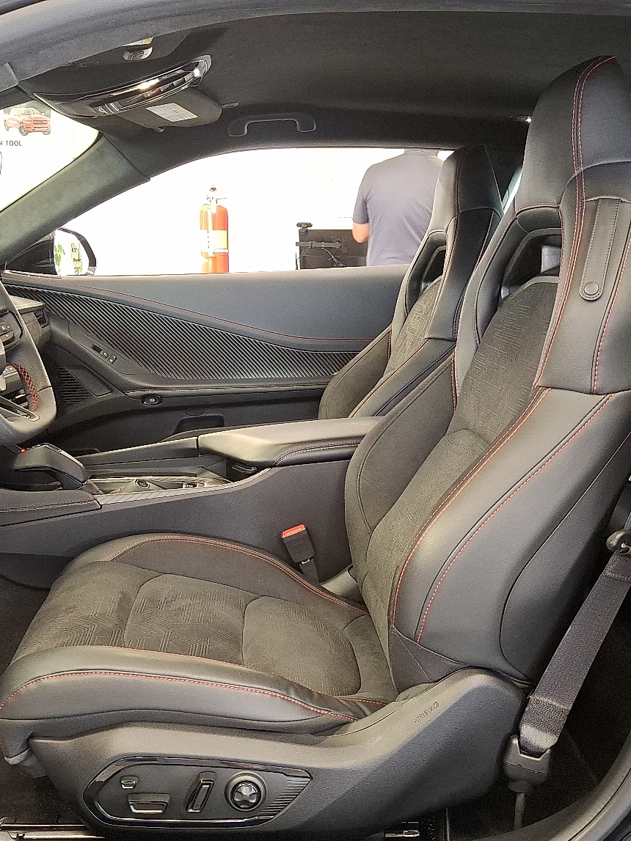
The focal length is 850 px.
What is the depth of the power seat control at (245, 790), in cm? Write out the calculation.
Endpoints: (226, 792), (264, 792)
Physical size ≈ 4.3 cm
Size in the image = 264 − 226 = 38 px
Distance from the camera = focal length × physical size / size in the image = 850 × 4.3 / 38 = 96.2 cm
